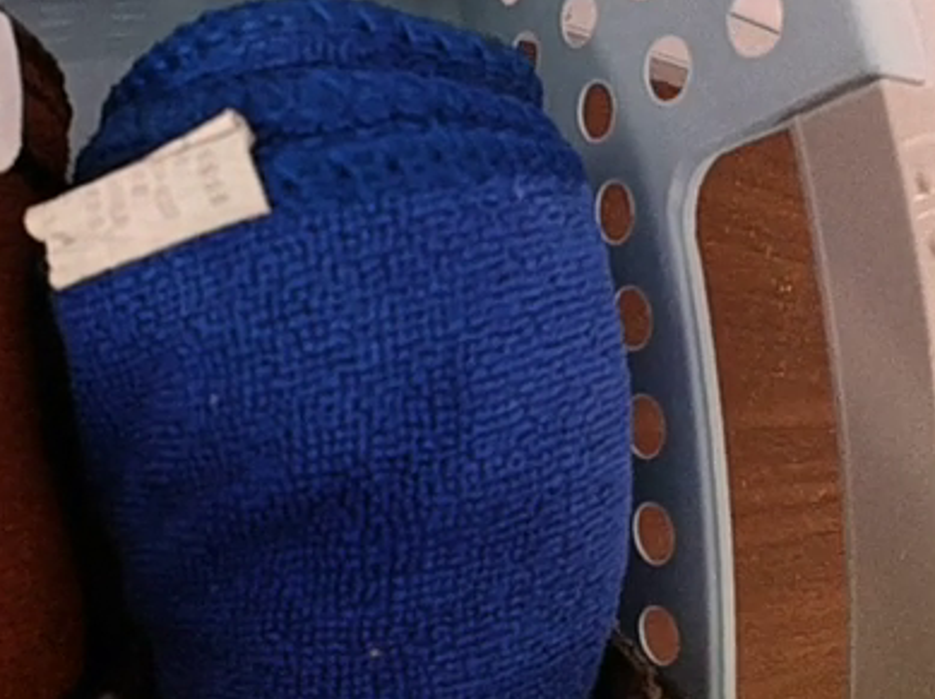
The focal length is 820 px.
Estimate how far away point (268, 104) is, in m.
0.067
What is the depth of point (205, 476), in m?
0.064
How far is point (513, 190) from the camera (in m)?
0.069
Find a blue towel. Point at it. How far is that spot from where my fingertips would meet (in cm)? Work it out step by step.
Where the fingertips would meet: at (376, 693), depth ≈ 9.2 cm
Blue towel: at (352, 457), depth ≈ 6.2 cm
Ahead = object depth − fingertip depth = 6.2 − 9.2 = -3.0 cm
Right of the fingertips ≈ -0.2 cm
Down from the fingertips ≈ -3.9 cm
Total distance = √(ahead² + right² + down²) = √((-3.0)² + (-0.2)² + (-3.9)²) = 4.9 cm
